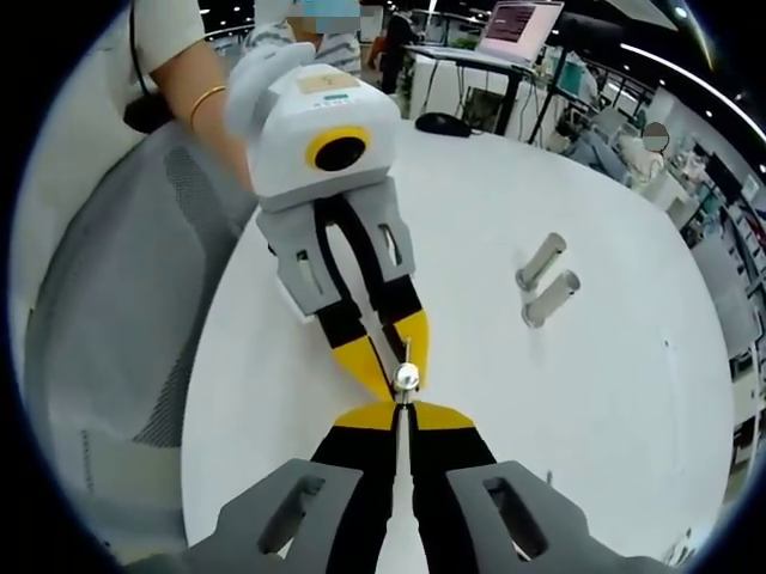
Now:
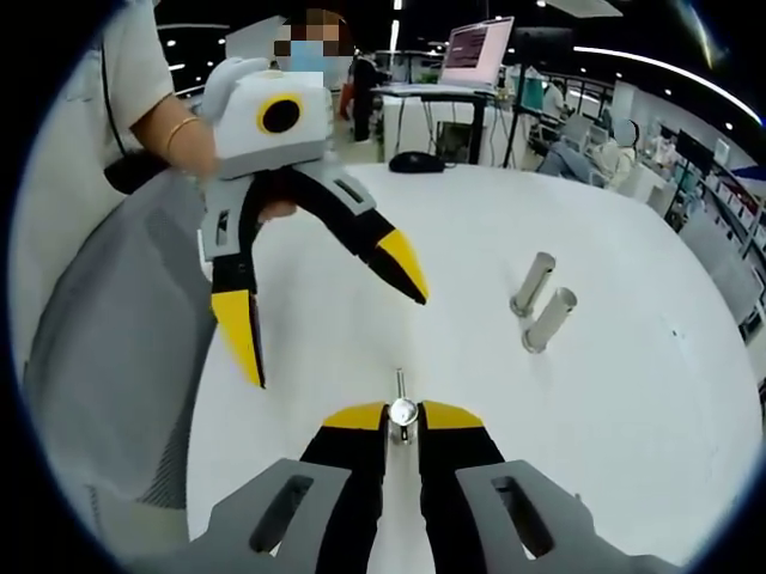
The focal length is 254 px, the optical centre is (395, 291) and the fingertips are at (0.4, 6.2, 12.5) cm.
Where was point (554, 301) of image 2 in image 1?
[558, 282]
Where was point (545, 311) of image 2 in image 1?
[548, 289]
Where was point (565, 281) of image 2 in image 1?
[572, 265]
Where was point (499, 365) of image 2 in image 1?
[497, 333]
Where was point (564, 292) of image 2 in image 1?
[569, 275]
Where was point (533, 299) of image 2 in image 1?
[539, 275]
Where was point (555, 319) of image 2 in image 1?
[557, 299]
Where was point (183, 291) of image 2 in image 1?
[195, 230]
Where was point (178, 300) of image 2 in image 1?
[191, 241]
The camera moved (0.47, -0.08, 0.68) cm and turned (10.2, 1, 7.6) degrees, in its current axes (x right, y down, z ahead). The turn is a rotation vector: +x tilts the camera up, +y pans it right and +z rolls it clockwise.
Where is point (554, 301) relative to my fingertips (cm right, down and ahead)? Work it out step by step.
Same point in image 1: (558, 282)
Lens distortion: too large to triangulate
Depth ≈ 16.3 cm
Right of the camera ≈ 11.8 cm
Down from the camera ≈ 0.7 cm
From the fingertips = (right, down, depth) - fingertips = (11.8, 0.7, 16.3) - (0.4, 6.2, 12.5) = (11.4, -5.5, 3.8) cm
Would the fingertips close on that exact spot? no
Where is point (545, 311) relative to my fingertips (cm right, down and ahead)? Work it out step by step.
Same point in image 1: (548, 289)
Lens distortion: too large to triangulate
Depth ≈ 17.6 cm
Right of the camera ≈ 11.8 cm
Down from the camera ≈ 1.6 cm
From the fingertips = (right, down, depth) - fingertips = (11.8, 1.6, 17.6) - (0.4, 6.2, 12.5) = (11.4, -4.6, 5.1) cm
Would the fingertips close on that exact spot? no
